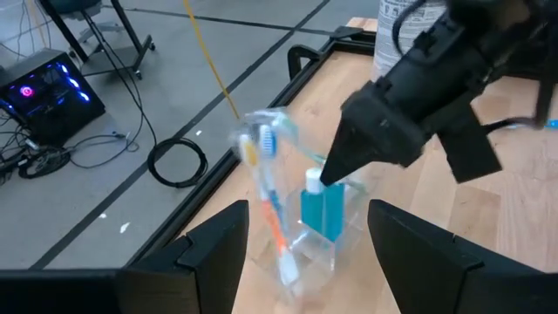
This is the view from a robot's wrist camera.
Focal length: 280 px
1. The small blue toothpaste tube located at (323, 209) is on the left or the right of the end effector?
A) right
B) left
A
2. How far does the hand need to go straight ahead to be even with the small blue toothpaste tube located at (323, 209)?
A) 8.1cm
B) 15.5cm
B
